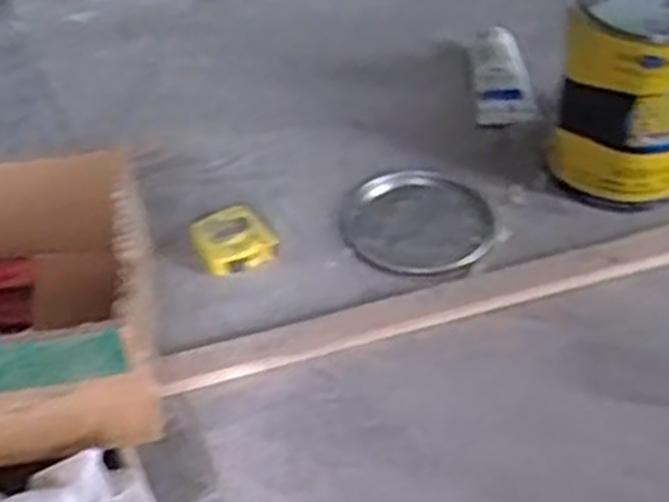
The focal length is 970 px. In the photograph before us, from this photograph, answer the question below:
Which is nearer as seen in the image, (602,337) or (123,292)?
(123,292)

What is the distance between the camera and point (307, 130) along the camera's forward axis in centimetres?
95.4

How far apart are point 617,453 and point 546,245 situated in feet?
0.713

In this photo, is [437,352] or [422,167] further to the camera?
[422,167]

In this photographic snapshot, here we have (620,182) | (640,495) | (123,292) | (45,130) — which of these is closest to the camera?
(123,292)

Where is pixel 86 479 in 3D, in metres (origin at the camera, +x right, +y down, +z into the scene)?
(-0.129, 0.119, 0.503)

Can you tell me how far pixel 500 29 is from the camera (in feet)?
3.341

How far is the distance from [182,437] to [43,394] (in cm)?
20.8

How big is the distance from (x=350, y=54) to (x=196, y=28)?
0.179 metres

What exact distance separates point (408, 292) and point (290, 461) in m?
0.179

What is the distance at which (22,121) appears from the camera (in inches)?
38.60

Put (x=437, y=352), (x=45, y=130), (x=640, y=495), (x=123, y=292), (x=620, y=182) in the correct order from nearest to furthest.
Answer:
(x=123, y=292) → (x=640, y=495) → (x=437, y=352) → (x=620, y=182) → (x=45, y=130)

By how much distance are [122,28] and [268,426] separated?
0.569m

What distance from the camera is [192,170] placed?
3.030 feet

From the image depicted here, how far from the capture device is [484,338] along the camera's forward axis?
0.748 meters

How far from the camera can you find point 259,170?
0.915 metres

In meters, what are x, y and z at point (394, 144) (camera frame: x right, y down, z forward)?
(0.057, -0.100, 0.930)

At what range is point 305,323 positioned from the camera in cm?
76.6

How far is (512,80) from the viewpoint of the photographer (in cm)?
96.5

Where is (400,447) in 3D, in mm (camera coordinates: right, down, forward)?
(48, 143, 697)

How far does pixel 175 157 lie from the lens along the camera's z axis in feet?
3.060

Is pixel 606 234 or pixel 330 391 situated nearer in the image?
pixel 330 391

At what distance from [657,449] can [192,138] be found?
0.516 meters
